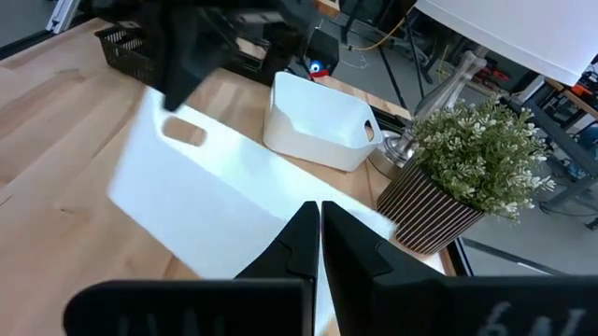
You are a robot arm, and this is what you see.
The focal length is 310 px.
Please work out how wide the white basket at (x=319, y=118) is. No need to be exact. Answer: I'd say 0.20 meters.
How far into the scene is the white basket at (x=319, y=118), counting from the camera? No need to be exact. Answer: 0.60 meters, roughly.
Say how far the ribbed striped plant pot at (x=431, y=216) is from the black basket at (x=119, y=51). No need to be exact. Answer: Around 0.52 meters.
